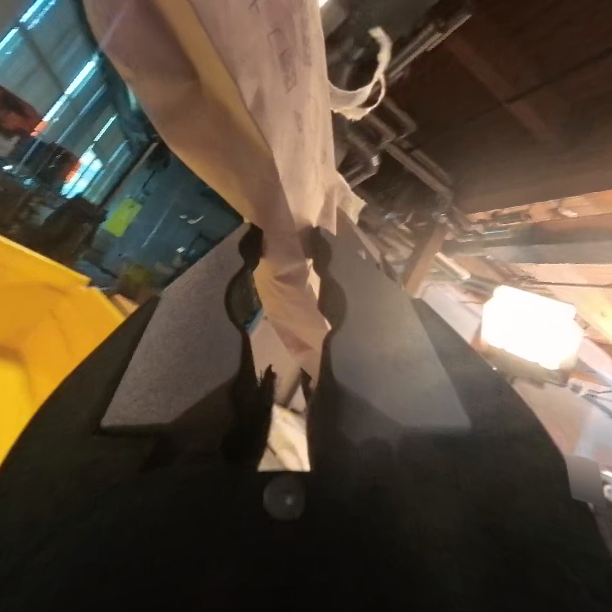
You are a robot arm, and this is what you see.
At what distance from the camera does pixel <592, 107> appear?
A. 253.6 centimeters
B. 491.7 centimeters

A.

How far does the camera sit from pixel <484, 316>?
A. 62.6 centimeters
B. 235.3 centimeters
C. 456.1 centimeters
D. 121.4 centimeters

D.

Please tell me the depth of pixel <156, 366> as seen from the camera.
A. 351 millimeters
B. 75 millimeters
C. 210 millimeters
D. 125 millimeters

B.

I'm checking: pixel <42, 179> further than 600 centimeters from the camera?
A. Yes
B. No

B.

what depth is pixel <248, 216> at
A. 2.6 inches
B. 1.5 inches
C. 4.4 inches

C.

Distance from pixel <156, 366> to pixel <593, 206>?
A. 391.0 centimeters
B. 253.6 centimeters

A.

